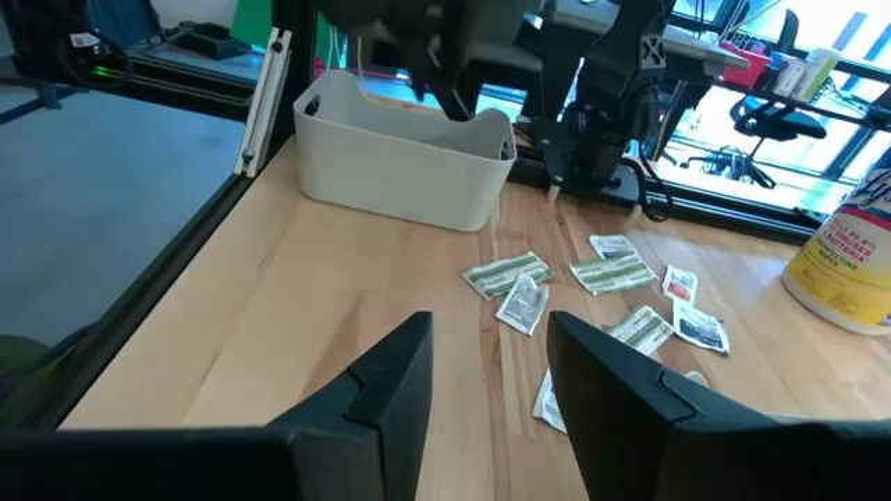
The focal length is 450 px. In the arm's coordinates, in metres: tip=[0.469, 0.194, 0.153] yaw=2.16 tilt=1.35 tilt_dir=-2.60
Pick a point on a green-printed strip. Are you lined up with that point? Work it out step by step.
Green-printed strip: pixel (531, 259)
Where the gripper would land if it went straight down: below the image
Offset right in the image: about 0.091 m
Offset up in the image: about 0.268 m
Image right, in the arm's axes = (cos(yaw), sin(yaw)) = (cos(2.16), sin(2.16)) = (-0.556, 0.831)
Image up, in the arm's axes = (-sin(yaw), cos(yaw)) = (-0.831, -0.556)
Move = offset right * image right + offset up * image up = 0.091 * (-0.556, 0.831) + 0.268 * (-0.831, -0.556) = (-0.273, -0.073) m
New position = tip + move = (0.469, 0.194) + (-0.273, -0.073) = (0.196, 0.121) m
Length of the move = sqrt((-0.273)^2 + (-0.073)^2) = 0.283 m
Lined up (within 0.02 m)? 0.283 >= 0.02, so no
